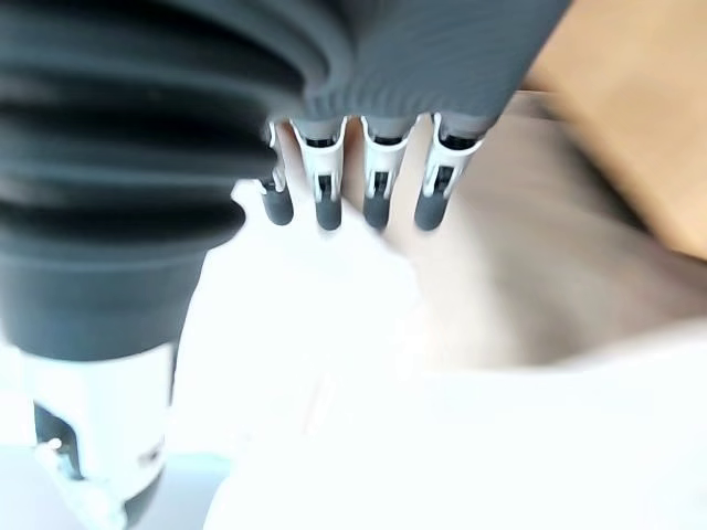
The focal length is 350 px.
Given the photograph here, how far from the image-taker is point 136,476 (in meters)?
0.138

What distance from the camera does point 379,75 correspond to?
2.68 inches

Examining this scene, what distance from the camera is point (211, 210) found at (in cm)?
6.9

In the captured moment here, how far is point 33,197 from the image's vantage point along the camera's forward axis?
0.180 ft

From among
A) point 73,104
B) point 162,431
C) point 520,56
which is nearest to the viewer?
point 73,104

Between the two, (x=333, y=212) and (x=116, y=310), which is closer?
(x=116, y=310)

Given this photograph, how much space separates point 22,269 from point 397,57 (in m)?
0.077

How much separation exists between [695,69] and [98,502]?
60.8 centimetres

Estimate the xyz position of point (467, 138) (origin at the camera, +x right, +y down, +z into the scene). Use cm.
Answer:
(4.1, -4.5, 11.0)

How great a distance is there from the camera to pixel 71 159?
4.9 cm

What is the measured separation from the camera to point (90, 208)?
2.29 inches

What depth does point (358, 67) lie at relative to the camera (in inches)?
2.56

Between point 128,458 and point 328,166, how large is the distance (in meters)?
0.137

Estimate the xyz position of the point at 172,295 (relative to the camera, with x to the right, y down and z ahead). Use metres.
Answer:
(-0.036, 0.003, 0.077)

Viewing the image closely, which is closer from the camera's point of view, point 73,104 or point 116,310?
point 73,104

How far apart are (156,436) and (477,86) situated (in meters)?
0.150

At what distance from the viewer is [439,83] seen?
73 mm

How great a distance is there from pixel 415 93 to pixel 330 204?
99mm

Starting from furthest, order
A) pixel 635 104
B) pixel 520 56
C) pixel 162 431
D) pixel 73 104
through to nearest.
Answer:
1. pixel 635 104
2. pixel 162 431
3. pixel 520 56
4. pixel 73 104

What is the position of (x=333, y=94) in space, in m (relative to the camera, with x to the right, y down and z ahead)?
(-0.001, -0.038, 0.070)

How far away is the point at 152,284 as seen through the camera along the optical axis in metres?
0.071

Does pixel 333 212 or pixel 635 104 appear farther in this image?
pixel 635 104

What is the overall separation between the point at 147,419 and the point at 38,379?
4.0 cm
